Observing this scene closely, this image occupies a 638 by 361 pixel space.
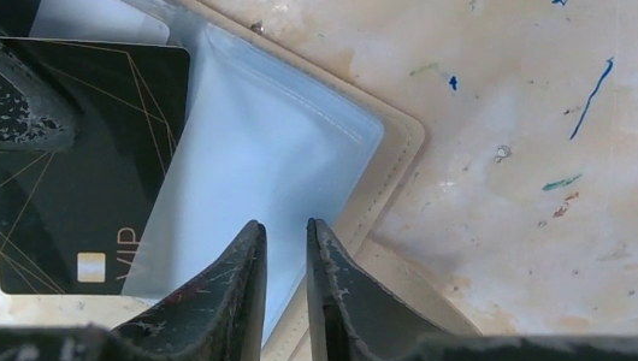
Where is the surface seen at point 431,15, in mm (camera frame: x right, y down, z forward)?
(32, -47, 148)

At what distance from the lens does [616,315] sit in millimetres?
168

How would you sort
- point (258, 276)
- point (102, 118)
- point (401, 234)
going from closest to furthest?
point (258, 276) → point (102, 118) → point (401, 234)

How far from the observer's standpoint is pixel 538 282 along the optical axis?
0.167 m

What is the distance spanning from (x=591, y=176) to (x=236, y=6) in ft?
0.383

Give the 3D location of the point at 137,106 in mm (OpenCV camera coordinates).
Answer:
(-52, -21, 147)

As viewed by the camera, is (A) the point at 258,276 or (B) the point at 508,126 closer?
(A) the point at 258,276

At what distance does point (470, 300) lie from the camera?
17.1cm

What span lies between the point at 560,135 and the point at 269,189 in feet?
0.288

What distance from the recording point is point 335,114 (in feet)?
0.498

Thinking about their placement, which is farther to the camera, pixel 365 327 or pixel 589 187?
pixel 589 187

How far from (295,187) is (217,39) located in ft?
0.163

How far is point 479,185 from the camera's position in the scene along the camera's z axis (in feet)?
0.526

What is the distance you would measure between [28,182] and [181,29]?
0.207ft

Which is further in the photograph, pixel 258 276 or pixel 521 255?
pixel 521 255

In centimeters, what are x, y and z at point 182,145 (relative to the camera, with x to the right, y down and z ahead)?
(-4.2, -1.1, 15.7)

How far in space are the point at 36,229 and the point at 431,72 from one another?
0.127 metres

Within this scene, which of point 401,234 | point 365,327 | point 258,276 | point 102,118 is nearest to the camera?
point 365,327

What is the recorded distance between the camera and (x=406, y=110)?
0.156 meters

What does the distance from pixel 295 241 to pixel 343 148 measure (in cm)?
3.4

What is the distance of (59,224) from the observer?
0.511 ft

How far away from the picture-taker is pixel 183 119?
0.152 m

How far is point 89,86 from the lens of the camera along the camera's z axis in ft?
0.462
